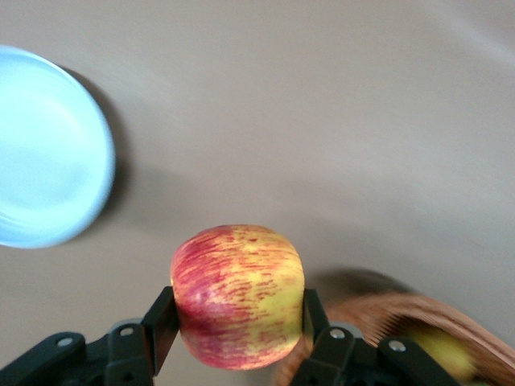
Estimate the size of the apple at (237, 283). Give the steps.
Real size ≈ 6.4 cm
Opposite edges: (227, 225), (253, 368)
Apparent size = √((253 - 227)² + (368 - 225)²) = 145 px
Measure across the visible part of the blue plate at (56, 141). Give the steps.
Real size ≈ 18.1 cm
Opposite edges: (57, 67), (57, 243)
Apparent size = 243 - 67 = 176 px
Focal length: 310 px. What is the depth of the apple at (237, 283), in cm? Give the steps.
Depth = focal length × real size / apparent size = 310 × 6.4 / 145 = 13.7 cm
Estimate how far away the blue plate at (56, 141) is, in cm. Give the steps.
Depth = focal length × real size / apparent size = 310 × 18.1 / 176 = 31.9 cm
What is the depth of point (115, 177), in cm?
34.2
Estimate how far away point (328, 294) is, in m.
0.372
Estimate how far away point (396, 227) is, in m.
0.359
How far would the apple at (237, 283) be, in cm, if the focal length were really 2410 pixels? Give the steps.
Depth = focal length × real size / apparent size = 2410 × 6.4 / 145 = 106.4 cm
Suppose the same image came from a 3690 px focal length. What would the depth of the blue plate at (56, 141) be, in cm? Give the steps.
Depth = focal length × real size / apparent size = 3690 × 18.1 / 176 = 379.5 cm
